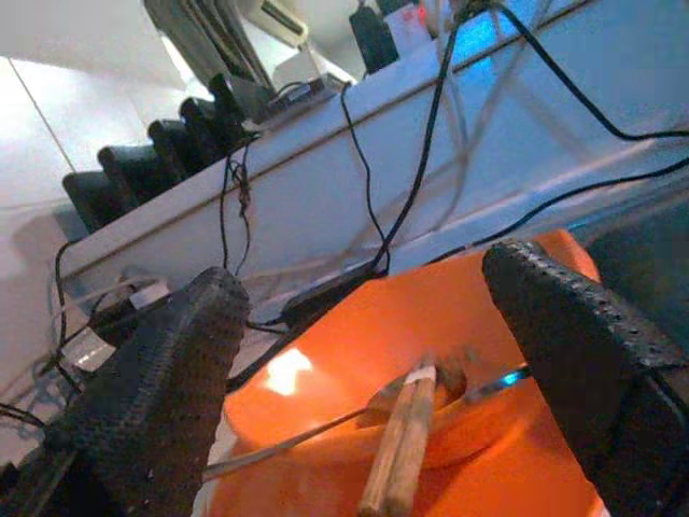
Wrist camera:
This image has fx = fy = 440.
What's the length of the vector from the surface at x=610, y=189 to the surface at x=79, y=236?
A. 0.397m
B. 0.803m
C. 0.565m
B
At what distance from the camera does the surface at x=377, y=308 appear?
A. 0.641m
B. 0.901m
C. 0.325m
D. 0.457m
C
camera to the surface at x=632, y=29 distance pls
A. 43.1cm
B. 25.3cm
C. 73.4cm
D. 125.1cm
A
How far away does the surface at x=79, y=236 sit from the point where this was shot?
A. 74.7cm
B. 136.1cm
A
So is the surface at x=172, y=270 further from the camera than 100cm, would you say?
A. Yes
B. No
B
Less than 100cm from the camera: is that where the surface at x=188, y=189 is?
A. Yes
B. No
A
